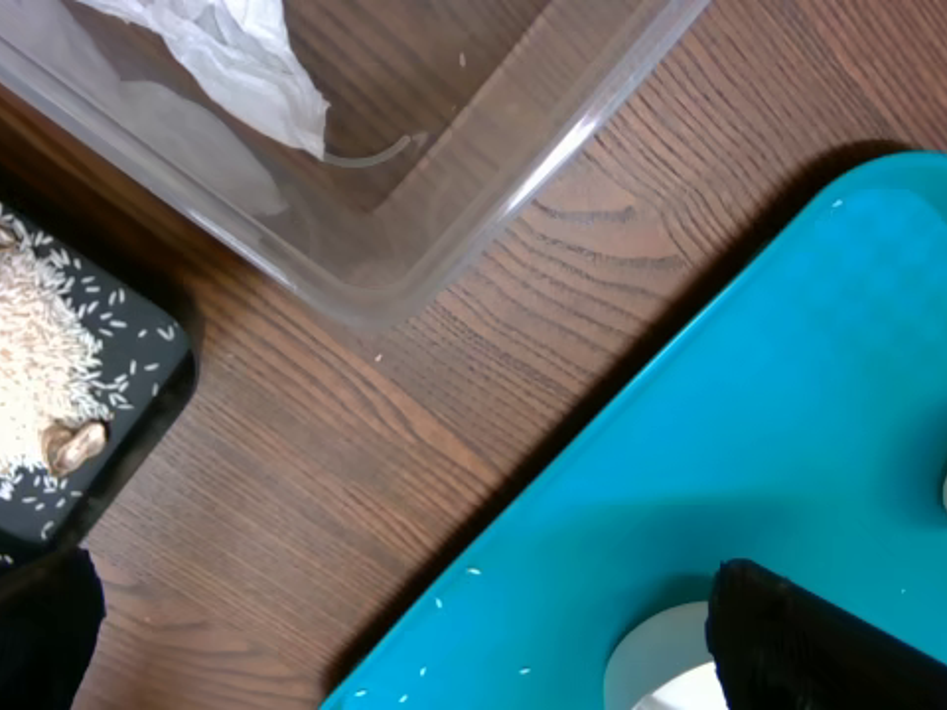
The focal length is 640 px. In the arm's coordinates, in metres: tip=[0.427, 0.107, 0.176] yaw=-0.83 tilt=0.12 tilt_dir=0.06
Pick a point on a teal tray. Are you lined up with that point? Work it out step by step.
Teal tray: at (770, 450)
Going straight down, the gripper lands at: (372, 282)
Error right in the picture ≈ 0.186 m
Error up in the picture ≈ -0.081 m
Picture right, in the arm's axes = (cos(yaw), sin(yaw)) = (cos(-0.83), sin(-0.83)) = (0.675, -0.738)
Picture up, in the arm's axes = (-sin(yaw), cos(yaw)) = (0.738, 0.675)
Move = error right · picture right + error up · picture up = 0.186 · (0.675, -0.738) + (-0.081) · (0.738, 0.675) = (0.066, -0.192) m
Target = tip + move = (0.427, 0.107) + (0.066, -0.192) = (0.493, -0.085) m
Length of the move = √(0.066² + (-0.192)²) = 0.203 m
Lined up (within 0.02 m)? 0.203 ≥ 0.02, so no
